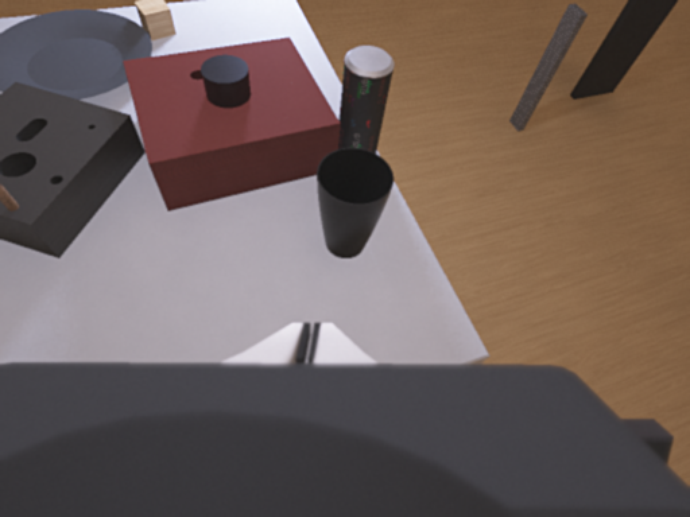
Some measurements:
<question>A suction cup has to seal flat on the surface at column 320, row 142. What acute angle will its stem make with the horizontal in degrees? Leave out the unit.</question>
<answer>0</answer>
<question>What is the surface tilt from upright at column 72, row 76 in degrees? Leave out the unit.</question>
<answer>90</answer>
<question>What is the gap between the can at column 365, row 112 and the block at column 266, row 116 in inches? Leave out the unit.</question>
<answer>0.4</answer>
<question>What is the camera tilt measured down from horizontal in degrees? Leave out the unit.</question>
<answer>57</answer>
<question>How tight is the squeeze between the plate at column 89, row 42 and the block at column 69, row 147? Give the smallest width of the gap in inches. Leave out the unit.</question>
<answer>0.5</answer>
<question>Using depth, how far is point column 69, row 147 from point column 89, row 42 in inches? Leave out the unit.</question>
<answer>11.3</answer>
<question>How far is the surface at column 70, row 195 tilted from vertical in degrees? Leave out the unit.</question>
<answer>0</answer>
